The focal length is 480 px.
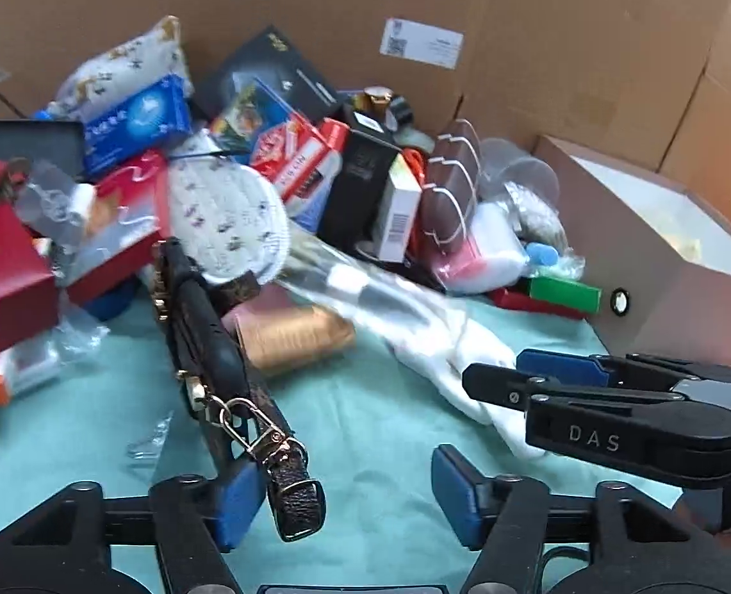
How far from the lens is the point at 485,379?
224 millimetres

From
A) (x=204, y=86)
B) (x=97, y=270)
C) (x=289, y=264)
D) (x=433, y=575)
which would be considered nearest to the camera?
(x=433, y=575)

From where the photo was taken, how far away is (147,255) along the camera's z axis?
0.861 ft

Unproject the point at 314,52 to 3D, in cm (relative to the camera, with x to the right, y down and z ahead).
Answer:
(-4.9, -24.8, 43.4)

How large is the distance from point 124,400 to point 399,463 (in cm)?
15.6

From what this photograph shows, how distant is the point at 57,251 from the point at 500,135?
1.553 feet

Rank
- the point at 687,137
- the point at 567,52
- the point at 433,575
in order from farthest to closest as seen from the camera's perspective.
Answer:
the point at 687,137 → the point at 567,52 → the point at 433,575

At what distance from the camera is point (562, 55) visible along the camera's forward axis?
0.468 m

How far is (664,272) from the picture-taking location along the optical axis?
0.347 meters

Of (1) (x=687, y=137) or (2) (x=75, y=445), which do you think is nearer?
(2) (x=75, y=445)

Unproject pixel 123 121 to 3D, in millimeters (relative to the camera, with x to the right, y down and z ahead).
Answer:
(-202, -154, 350)

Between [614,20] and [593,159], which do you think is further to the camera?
[593,159]

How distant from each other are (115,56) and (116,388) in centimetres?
30.8

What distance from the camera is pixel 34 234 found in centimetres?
24.9

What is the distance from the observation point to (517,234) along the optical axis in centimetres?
44.7

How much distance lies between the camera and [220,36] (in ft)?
1.324

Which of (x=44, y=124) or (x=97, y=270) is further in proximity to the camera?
(x=44, y=124)

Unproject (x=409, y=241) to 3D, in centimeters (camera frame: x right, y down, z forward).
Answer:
(3.7, -4.7, 40.2)

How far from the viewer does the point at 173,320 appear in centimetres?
19.6

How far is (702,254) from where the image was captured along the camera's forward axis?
57.9 cm

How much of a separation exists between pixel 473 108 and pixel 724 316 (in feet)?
1.147

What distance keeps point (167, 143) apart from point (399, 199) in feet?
0.631

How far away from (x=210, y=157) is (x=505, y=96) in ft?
1.119
